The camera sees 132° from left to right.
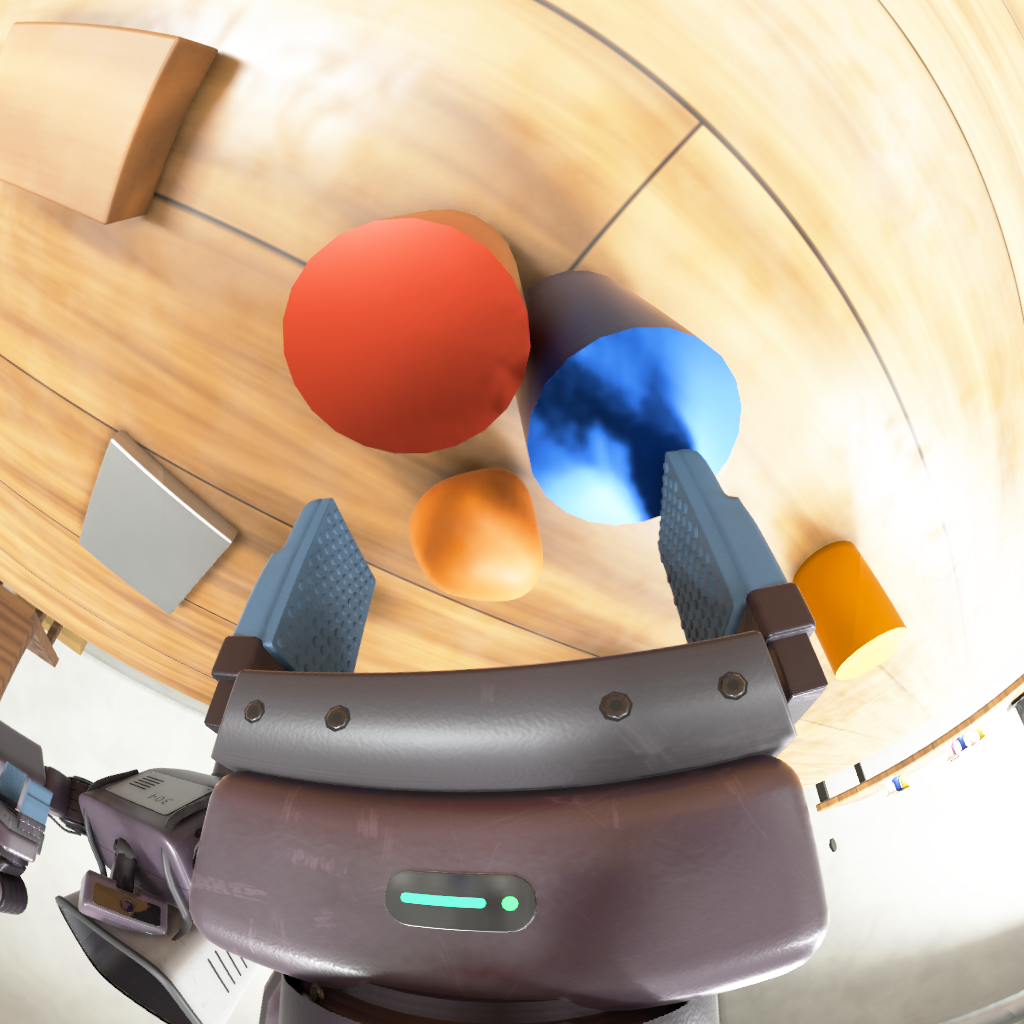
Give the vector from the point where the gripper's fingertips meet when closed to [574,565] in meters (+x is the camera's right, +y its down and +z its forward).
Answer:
(0.040, 0.028, 0.130)

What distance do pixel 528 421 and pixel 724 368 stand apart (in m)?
0.05

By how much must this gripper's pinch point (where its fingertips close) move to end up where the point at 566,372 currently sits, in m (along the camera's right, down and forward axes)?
(0.015, -0.036, -0.033)

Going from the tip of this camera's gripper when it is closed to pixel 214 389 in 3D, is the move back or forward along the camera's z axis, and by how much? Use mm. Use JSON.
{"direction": "forward", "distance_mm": 47}

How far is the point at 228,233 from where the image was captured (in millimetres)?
133

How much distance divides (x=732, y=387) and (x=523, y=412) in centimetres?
5.6

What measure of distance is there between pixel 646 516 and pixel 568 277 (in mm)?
89

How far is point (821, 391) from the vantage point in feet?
0.61

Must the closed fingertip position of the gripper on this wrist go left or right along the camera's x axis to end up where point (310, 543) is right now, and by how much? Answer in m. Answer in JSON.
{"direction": "left", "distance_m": 0.050}

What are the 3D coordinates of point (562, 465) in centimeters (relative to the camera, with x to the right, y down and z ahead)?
(1.3, -1.2, 11.5)

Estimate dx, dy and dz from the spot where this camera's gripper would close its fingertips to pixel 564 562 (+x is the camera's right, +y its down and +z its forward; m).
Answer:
(0.034, 0.026, 0.128)

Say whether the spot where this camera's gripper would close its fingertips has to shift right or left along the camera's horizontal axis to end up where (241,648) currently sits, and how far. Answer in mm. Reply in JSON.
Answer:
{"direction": "left", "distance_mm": 56}

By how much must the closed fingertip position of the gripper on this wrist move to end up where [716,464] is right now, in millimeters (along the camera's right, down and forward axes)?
(62, -17, -13)

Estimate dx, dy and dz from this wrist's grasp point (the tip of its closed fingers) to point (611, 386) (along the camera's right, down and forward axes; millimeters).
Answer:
(26, -33, -30)

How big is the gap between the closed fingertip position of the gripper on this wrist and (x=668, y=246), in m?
0.13

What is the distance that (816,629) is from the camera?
9.81 inches

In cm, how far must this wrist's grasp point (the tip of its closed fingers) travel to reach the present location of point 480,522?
4.1

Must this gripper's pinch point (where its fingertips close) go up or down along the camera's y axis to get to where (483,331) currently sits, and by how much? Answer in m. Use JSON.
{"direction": "up", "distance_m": 0.044}

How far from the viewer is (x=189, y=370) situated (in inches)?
6.70

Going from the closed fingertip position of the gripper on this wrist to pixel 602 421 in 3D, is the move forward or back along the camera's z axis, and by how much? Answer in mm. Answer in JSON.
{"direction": "back", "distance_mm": 24}
